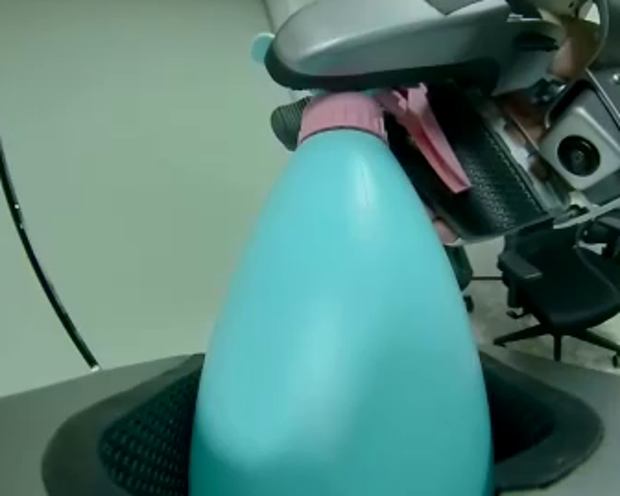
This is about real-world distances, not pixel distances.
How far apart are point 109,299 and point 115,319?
0.324 feet

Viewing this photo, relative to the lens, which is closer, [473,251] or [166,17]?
[166,17]

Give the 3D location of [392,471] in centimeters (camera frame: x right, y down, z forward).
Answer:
(2.2, 6.3, 6.7)

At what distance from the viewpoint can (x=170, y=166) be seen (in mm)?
1324

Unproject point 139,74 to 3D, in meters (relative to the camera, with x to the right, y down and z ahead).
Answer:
(-0.884, -0.852, 1.142)

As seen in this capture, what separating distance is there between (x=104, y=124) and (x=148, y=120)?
22.2cm

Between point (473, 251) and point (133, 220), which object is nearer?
point (133, 220)

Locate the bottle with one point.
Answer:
(345, 388)

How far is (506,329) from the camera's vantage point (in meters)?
1.51

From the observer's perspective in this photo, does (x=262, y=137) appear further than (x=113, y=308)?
Yes

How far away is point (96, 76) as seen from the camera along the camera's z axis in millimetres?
994

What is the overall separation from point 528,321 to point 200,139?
2279 millimetres

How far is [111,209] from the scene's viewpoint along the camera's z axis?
112.8 centimetres

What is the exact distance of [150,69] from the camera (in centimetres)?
117.8

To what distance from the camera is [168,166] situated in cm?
131.7

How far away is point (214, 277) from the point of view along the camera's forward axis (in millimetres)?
1543

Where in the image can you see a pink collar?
(342, 120)

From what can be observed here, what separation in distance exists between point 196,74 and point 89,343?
1.49 meters

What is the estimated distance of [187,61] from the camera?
132.1cm
